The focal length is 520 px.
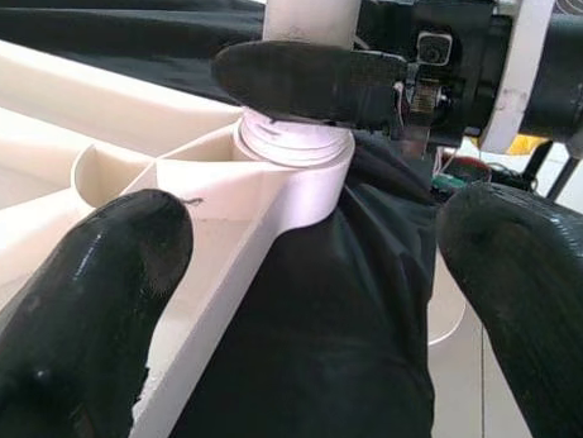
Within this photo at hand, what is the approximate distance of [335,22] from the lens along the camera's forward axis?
0.593 feet

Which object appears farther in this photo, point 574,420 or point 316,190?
point 316,190

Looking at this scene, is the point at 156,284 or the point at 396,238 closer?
the point at 156,284

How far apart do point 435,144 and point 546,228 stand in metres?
0.125

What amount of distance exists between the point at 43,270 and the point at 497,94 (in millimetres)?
148

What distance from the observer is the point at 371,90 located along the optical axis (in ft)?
0.545

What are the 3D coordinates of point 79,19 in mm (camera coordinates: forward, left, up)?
(296, 129, 120)

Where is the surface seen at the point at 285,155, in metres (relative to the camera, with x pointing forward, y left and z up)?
(0.192, 0.003, 0.024)

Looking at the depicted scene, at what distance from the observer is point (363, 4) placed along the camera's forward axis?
0.647 ft

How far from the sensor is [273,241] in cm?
21.1

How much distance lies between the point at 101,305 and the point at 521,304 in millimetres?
58

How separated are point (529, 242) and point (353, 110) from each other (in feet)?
0.340

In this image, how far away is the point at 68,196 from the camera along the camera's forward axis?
16.4 centimetres

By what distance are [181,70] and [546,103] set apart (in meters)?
0.201

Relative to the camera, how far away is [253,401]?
0.161m

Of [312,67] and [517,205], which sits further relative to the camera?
[312,67]

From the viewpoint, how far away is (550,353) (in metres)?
0.070

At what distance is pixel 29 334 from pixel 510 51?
15.2 centimetres

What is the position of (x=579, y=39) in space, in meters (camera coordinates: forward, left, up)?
(0.164, -0.093, 0.058)

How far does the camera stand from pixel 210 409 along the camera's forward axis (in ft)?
0.514

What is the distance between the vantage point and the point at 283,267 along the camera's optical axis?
0.203m
